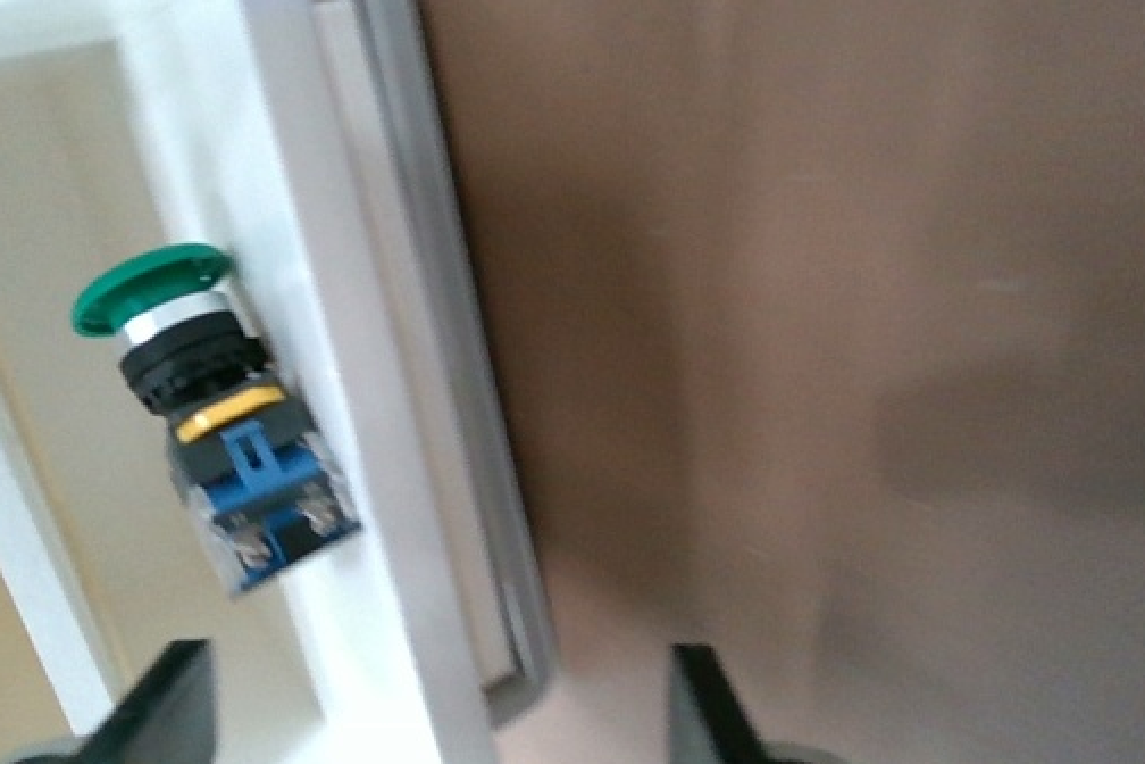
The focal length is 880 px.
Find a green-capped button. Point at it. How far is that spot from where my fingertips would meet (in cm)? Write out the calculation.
Where the fingertips would meet: at (440, 702), depth ≈ 16.4 cm
Green-capped button: at (166, 273), depth ≈ 21.0 cm
Forward = object depth - fingertip depth = 21.0 - 16.4 = 4.6 cm
Right of the fingertips ≈ -6.8 cm
Down from the fingertips ≈ -8.5 cm
Straight-line distance = √(forward² + right² + down²) = √(4.6² + (-6.8)² + (-8.5)²) = 11.8 cm
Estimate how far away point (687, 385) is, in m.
0.218
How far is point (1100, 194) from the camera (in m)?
0.123
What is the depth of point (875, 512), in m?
0.178
